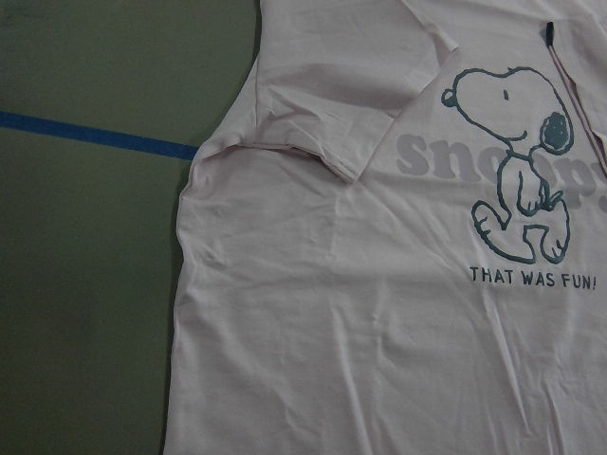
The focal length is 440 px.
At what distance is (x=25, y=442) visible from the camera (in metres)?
0.226

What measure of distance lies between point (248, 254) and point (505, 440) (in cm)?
20.6

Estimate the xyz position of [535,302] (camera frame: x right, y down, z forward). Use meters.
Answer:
(0.168, 0.053, 0.319)

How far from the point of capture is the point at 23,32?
0.921 feet

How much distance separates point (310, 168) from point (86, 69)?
158 millimetres

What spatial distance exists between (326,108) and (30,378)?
0.246m

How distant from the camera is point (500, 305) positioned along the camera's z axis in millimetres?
312

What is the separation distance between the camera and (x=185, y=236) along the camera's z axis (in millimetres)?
271

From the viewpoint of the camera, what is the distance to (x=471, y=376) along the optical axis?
0.293 m

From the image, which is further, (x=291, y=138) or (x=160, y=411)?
(x=291, y=138)

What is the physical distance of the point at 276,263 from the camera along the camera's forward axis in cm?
28.0

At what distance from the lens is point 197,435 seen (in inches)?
9.65

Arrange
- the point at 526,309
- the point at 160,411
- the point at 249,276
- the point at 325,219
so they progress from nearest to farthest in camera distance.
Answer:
1. the point at 160,411
2. the point at 249,276
3. the point at 325,219
4. the point at 526,309

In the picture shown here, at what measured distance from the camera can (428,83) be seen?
346 mm

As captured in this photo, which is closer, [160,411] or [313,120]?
[160,411]

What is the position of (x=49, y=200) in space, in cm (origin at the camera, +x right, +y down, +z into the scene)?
(-15.0, -1.7, 25.9)

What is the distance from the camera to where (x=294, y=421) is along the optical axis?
26.0 centimetres

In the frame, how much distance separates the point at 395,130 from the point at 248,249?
144 millimetres

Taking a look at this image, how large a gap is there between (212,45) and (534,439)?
0.348 metres

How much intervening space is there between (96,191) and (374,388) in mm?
209

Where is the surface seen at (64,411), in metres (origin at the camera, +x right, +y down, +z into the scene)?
(-0.128, 0.097, 0.234)

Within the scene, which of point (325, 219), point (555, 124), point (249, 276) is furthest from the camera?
point (555, 124)

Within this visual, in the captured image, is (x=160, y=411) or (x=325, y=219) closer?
(x=160, y=411)
